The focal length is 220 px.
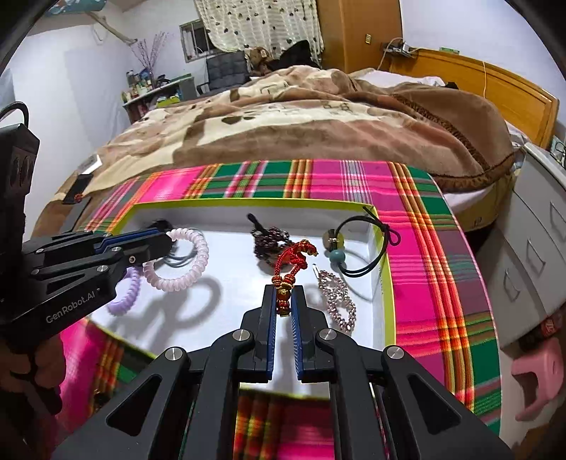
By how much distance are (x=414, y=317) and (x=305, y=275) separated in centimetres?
9.6

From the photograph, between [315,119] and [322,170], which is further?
[315,119]

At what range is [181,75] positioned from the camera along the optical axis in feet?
5.891

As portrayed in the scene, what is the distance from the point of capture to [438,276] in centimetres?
15.5

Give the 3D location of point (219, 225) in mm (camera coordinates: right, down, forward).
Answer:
(-66, -12, 224)

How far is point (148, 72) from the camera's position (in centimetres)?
161.2

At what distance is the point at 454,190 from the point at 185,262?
1.835ft

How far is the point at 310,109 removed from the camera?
2.218ft

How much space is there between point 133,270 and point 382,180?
1.025ft

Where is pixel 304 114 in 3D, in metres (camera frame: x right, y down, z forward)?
(0.074, -0.400, 0.628)

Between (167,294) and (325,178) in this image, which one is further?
(325,178)

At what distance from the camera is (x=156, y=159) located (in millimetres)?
552

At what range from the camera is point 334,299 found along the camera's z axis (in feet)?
0.500

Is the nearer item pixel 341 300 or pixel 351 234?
pixel 341 300

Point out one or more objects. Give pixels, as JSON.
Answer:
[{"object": "lilac coil tie", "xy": [128, 298]}]

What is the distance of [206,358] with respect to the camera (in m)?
0.063

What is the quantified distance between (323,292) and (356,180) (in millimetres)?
166

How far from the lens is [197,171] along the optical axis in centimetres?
32.7
